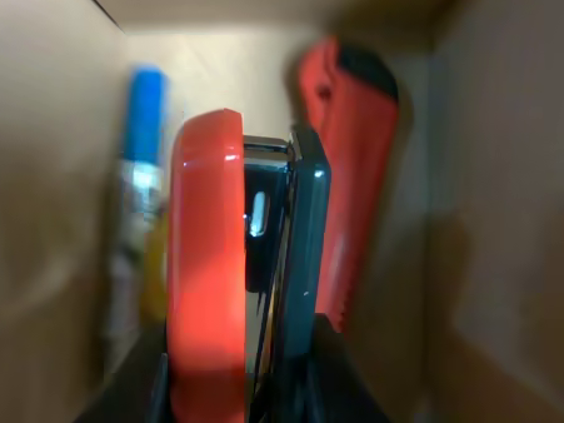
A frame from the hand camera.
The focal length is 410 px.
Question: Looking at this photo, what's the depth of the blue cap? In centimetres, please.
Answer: 16.6 cm.

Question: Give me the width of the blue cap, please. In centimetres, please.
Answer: 1.4 cm.

